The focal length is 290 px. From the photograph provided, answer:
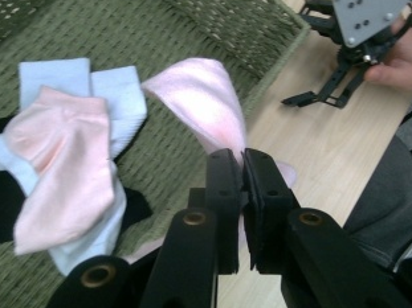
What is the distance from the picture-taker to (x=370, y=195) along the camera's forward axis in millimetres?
451

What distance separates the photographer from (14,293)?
274 millimetres

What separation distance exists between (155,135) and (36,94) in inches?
5.02

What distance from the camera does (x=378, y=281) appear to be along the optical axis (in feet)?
0.169

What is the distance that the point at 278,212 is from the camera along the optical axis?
0.261 ft

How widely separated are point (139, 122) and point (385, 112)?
1.101ft

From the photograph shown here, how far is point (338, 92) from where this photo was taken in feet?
1.207

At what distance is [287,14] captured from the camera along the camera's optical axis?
0.255m

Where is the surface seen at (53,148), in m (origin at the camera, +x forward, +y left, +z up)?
(0.265, 0.140, 0.005)

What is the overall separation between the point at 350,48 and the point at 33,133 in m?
0.329

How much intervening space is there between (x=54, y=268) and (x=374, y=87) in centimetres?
45.2

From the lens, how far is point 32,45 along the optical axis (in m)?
0.310

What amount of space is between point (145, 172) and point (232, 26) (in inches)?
7.30

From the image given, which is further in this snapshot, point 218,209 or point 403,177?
point 403,177

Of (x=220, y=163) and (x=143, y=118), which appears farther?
(x=143, y=118)

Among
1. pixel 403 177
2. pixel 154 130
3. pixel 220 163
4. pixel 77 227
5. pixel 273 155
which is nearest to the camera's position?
pixel 220 163

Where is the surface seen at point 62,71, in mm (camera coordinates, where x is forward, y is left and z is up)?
(300, 149, 86)

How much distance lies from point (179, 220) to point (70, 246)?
0.223 metres

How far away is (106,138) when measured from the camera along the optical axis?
280mm

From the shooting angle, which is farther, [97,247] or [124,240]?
[124,240]

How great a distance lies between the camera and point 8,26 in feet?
0.993

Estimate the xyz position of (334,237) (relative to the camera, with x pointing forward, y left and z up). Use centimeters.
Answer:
(6.4, -2.9, -1.9)

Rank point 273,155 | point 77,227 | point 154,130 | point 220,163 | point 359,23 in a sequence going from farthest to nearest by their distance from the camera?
point 273,155, point 154,130, point 359,23, point 77,227, point 220,163
